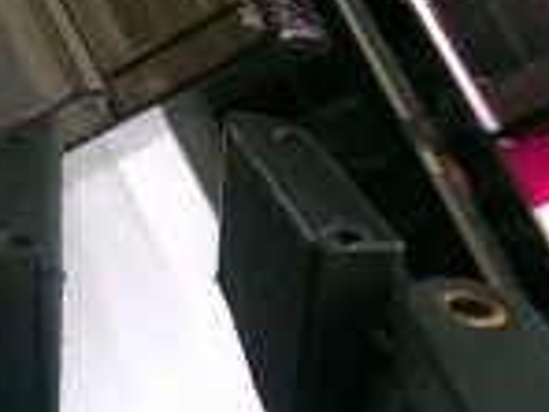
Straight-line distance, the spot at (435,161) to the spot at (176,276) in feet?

3.1 ft

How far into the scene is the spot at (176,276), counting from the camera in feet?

1.1 ft

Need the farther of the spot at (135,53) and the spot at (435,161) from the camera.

the spot at (435,161)

